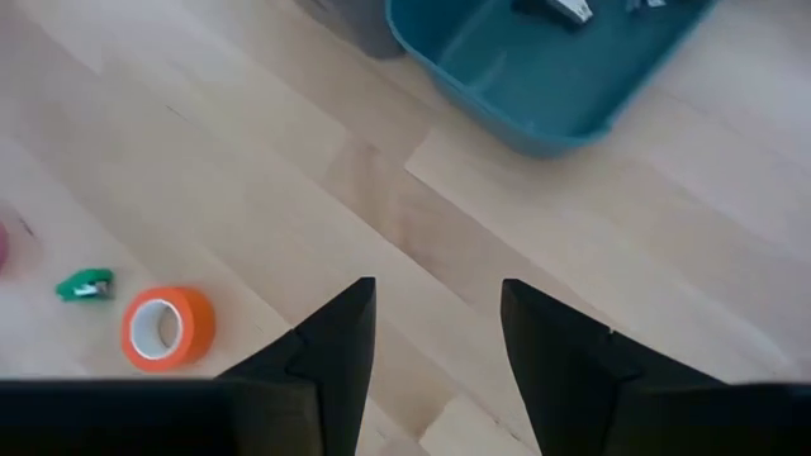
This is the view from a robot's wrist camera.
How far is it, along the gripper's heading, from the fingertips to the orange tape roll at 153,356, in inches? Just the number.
5.7
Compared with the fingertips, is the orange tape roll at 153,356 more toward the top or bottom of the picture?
bottom
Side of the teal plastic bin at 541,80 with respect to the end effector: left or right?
right
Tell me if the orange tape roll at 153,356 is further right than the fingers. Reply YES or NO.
NO
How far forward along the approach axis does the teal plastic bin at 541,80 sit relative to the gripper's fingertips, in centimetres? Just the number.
20.3
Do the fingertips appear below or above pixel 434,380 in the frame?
above
